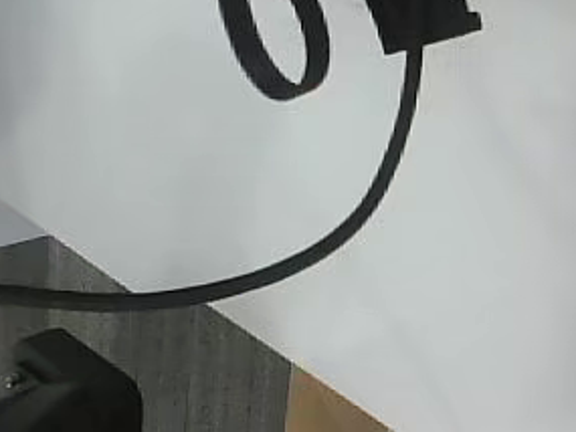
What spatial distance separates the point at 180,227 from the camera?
521 millimetres

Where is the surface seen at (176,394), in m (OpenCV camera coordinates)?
(-0.205, 0.333, 1.977)

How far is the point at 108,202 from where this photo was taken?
22.03 inches

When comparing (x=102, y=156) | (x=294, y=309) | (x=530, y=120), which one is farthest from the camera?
(x=102, y=156)

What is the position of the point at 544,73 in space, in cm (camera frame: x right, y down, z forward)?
(9.1, -5.1, 36.2)

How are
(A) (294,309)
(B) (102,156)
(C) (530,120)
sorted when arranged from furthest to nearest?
(B) (102,156), (A) (294,309), (C) (530,120)

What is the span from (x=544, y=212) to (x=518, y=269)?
0.084 ft

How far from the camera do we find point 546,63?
1.183 ft

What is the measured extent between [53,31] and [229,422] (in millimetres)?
1401

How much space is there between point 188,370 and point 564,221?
5.318 ft

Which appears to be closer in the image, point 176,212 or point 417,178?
point 417,178

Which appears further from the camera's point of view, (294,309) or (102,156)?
(102,156)

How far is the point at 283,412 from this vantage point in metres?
1.822

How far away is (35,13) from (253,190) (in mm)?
183

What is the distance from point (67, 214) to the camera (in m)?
0.588

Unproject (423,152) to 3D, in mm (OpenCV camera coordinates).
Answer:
(53, -25, 406)

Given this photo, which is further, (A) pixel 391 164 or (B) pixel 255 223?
(B) pixel 255 223

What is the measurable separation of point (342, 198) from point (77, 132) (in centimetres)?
18.8

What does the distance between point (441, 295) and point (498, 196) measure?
2.01 inches

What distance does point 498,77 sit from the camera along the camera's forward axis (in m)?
0.376

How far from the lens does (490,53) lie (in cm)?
37.6

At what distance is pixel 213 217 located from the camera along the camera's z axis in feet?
1.650

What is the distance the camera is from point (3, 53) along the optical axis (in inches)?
23.82
